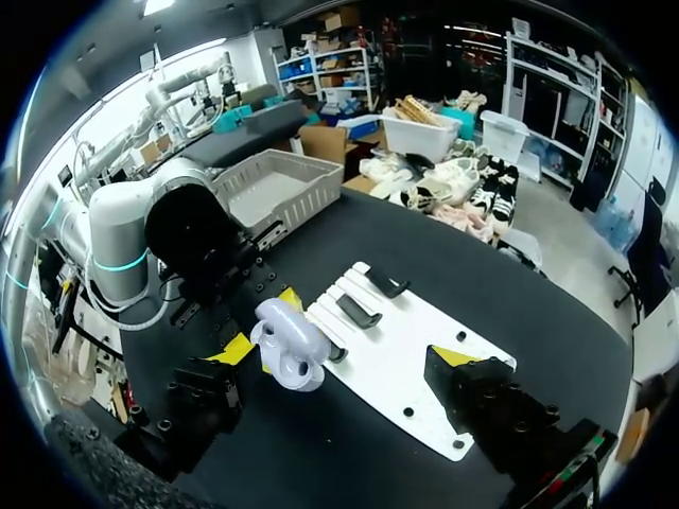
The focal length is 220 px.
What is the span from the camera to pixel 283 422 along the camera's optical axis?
0.755ft

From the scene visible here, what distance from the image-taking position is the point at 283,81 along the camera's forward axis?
333.9 cm

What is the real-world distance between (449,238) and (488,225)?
35.6cm

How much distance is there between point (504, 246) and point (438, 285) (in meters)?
1.07

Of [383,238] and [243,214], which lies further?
[243,214]

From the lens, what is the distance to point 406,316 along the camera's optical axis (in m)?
0.30

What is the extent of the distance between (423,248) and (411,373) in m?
0.22

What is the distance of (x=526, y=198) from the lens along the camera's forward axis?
161.0 centimetres

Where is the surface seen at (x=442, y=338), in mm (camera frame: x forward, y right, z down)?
(267, 132, 97)

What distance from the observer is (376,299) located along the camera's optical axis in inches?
12.65

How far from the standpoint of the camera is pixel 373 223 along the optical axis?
0.44 meters

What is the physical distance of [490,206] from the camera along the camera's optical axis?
709 millimetres

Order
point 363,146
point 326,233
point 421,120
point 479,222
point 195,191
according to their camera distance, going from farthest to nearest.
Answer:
point 363,146 > point 421,120 > point 479,222 > point 326,233 > point 195,191

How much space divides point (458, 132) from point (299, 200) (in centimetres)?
120.8

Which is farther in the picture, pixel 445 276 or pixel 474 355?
pixel 445 276

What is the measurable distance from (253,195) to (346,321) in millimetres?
488

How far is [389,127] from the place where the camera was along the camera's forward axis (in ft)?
3.44

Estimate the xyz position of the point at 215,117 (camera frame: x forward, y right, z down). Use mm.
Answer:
(1429, -1148, -1337)

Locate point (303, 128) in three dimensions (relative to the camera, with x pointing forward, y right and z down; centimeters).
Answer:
(144.5, -30.4, -104.0)

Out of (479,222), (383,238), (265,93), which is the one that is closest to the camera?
(383,238)

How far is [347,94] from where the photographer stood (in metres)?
2.83

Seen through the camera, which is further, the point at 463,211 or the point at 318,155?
the point at 318,155

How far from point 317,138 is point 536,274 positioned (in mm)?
1569
